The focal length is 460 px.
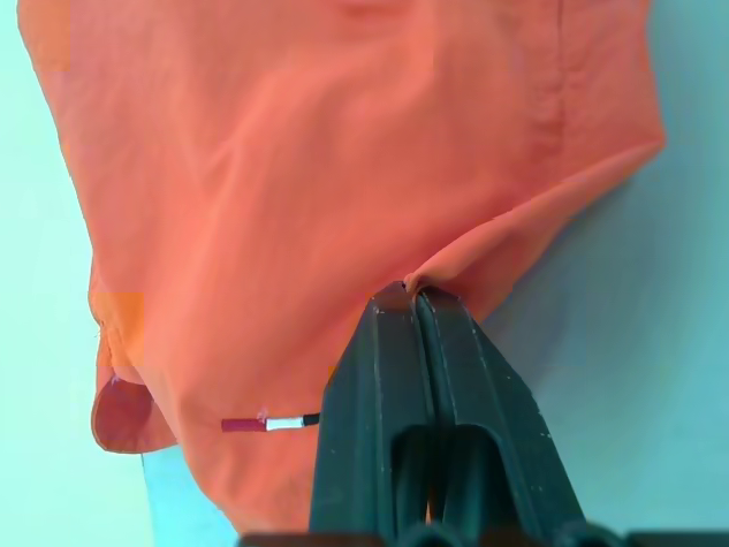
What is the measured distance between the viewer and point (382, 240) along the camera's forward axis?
10.2 centimetres

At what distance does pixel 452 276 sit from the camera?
89 millimetres

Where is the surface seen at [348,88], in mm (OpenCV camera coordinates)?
(-4, -46, 112)

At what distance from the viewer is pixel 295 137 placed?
0.11m

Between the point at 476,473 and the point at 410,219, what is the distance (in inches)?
2.25

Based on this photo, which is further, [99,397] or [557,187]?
[99,397]

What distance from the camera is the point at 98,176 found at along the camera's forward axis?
18.0 cm

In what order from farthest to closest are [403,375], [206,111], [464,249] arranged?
[206,111] → [464,249] → [403,375]

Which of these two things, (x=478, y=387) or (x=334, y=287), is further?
(x=334, y=287)

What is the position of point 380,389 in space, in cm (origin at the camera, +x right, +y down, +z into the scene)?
(0.2, 1.6, 6.1)

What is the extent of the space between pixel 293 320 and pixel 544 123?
0.248ft

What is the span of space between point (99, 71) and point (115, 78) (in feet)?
0.04

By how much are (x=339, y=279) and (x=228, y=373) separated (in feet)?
0.13

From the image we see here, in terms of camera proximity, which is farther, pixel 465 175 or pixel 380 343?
pixel 465 175

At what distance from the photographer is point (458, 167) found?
10.4 cm

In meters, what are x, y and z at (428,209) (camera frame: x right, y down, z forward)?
(0.015, -0.015, 0.102)

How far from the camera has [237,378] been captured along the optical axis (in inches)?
4.54

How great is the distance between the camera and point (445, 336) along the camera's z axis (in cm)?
7.1

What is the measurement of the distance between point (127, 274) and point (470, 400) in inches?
5.96

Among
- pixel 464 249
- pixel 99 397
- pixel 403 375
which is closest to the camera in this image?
pixel 403 375

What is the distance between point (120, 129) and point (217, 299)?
0.350 ft

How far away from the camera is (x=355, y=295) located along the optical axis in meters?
0.10

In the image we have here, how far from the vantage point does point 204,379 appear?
118 millimetres
